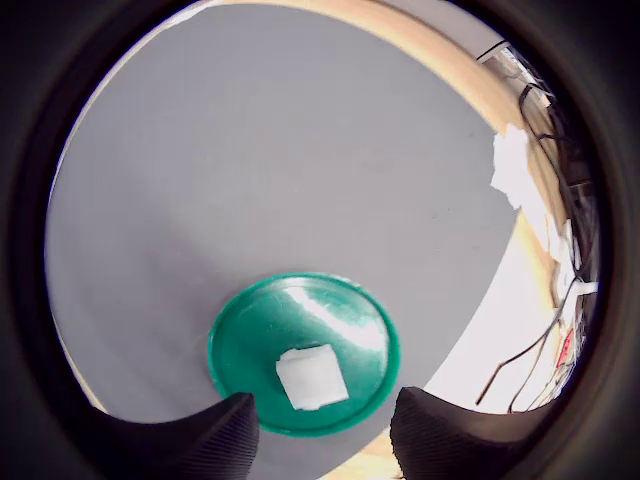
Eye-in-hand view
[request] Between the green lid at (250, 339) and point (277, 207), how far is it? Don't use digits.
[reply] Fifty-six millimetres
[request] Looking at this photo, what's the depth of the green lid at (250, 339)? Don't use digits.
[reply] One hundred ten millimetres
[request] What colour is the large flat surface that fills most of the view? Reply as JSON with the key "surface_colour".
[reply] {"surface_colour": "grey"}
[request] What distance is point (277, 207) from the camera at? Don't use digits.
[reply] One hundred fifteen millimetres
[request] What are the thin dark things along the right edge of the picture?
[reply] They look like black cables.
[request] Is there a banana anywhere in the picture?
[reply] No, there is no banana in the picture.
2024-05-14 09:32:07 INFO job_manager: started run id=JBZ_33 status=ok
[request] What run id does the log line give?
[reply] JBZ_33
